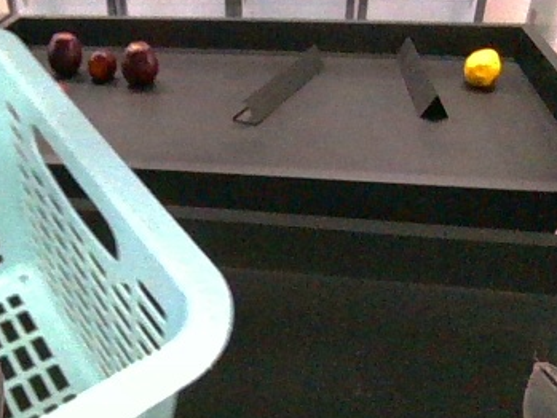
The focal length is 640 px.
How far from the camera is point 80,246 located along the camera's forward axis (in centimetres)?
34.7

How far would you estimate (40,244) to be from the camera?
0.44 meters

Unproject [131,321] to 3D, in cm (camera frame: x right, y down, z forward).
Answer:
(-7.5, 5.8, 31.8)

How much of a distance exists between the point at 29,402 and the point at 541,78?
106.7 cm

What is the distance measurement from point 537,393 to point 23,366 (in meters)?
0.42

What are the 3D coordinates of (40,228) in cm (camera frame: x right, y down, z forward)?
(-16.3, 1.4, 42.2)

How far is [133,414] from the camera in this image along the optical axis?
0.661 feet

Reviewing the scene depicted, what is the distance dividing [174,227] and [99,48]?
4.002ft

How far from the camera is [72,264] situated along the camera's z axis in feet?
1.23

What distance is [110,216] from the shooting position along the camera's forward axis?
288mm

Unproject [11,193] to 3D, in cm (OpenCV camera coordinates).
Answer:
(-19.2, -1.1, 44.1)

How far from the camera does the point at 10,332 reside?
0.46 meters

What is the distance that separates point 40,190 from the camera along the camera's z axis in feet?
1.27

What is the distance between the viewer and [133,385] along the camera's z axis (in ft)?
0.69

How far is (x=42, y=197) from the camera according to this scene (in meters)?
0.39
